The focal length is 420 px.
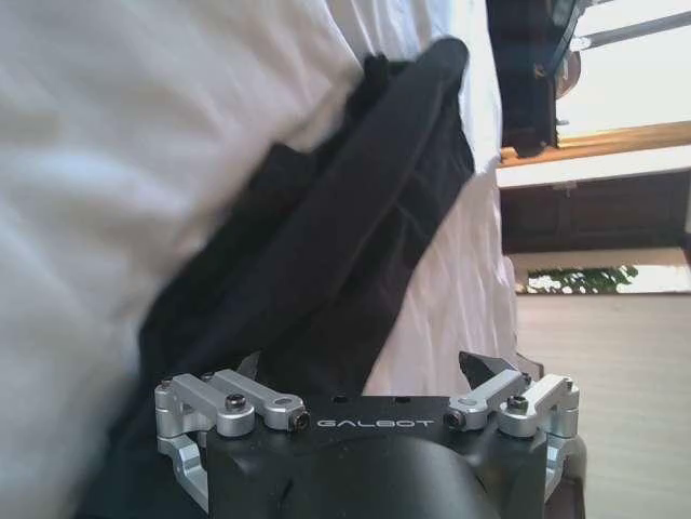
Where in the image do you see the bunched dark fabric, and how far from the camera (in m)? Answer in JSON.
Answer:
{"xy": [347, 239], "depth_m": 0.272}

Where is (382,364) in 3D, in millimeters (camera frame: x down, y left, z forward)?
(88, -36, 367)

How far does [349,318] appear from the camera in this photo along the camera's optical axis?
0.300m

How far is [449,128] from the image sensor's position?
49.6 cm

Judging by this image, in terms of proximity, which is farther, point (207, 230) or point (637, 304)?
point (637, 304)

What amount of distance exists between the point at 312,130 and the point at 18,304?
0.660 feet

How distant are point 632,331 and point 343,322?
4.486m

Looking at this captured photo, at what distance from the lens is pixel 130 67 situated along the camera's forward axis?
164mm

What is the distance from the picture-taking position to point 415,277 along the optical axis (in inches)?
17.14

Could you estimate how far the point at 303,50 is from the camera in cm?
26.7

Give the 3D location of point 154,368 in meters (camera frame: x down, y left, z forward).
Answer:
(0.044, 0.078, 0.177)

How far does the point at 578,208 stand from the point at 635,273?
3.605 ft

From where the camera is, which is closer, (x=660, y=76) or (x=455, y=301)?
(x=455, y=301)

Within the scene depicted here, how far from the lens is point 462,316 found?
607 millimetres

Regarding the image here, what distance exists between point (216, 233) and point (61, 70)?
0.088 meters

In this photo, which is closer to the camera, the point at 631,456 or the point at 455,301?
the point at 455,301

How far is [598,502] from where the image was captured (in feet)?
9.730

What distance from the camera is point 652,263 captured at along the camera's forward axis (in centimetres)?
471.3
